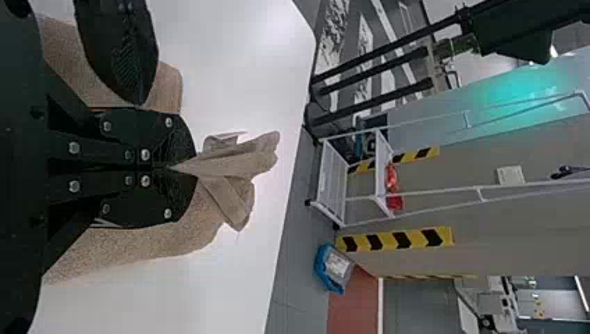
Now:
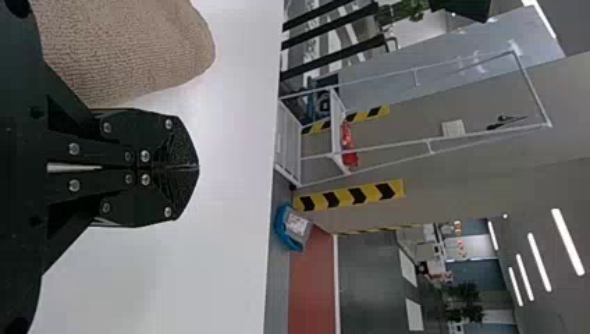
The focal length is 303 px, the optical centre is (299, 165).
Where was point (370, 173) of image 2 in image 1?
[416, 217]
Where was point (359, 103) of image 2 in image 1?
[409, 144]
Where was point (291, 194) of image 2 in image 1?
[334, 233]
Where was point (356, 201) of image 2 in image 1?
[401, 245]
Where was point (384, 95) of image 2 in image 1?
[434, 136]
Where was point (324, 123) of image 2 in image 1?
[371, 163]
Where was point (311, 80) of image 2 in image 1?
[359, 119]
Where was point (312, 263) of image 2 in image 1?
[353, 307]
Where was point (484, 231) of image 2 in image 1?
[570, 286]
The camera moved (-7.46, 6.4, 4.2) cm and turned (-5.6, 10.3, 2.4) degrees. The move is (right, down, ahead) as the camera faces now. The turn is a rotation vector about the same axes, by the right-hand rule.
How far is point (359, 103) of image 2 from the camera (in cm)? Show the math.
In image 1: (409, 144)
Lens distortion: small
Corrected for the turn = (409, 144) rotated by (5.6, -10.3, -2.4) degrees = (350, 112)
Disparity in x = 350 - 359 = -9 px, too small to triangulate
Depth by eye ≈ 236.5 cm
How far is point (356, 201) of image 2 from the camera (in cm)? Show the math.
In image 1: (401, 245)
Lens distortion: small
Corrected for the turn = (401, 245) rotated by (5.6, -10.3, -2.4) degrees = (344, 208)
Disparity in x = 344 - 356 = -12 px
Pixels from centre = 344 - 299 = 45 px
Depth = (focal length × move right - pixels from centre × move ahead) / disparity = (303 × (-7.46) - 45 × 4.2) / (-12) = (-2260.38 - 189) / (-12) = -2449.38 / (-12) = 204.1 cm
